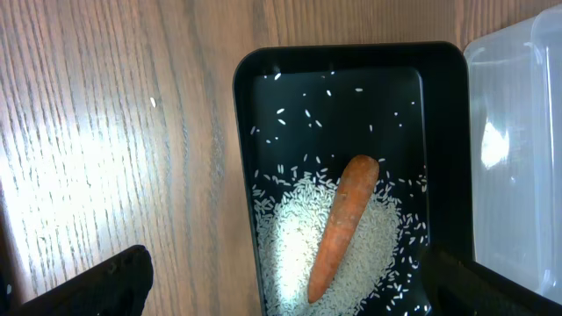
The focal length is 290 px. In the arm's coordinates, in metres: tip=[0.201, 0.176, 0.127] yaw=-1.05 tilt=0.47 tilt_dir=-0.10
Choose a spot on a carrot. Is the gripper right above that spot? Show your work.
Carrot: pixel (360, 175)
Where the gripper would land: (233, 187)
Offset right in the picture ≈ 0.095 m
Offset up in the picture ≈ 0.010 m
Picture right, in the arm's axes = (cos(yaw), sin(yaw)) = (cos(-1.05), sin(-1.05)) = (0.498, -0.867)
Picture up, in the arm's axes = (-sin(yaw), cos(yaw)) = (0.867, 0.498)
Move = offset right × picture right + offset up × picture up = 0.095 × (0.498, -0.867) + 0.010 × (0.867, 0.498) = (0.056, -0.077) m
Goal = tip + move = (0.201, 0.176) + (0.056, -0.077) = (0.257, 0.099) m
Distance to move = √(0.056² + (-0.077)²) = 0.095 m
Lined up (within 0.02 m)? 0.095 ≥ 0.02, so no
